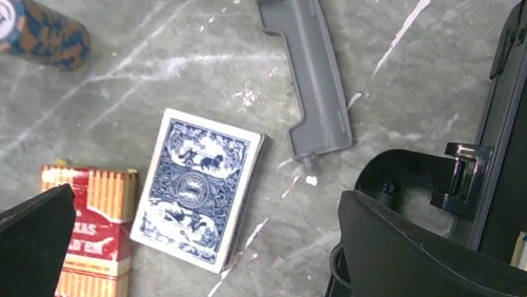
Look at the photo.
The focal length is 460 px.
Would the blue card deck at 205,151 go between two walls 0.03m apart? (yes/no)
No

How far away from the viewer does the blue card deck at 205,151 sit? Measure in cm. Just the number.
28.8

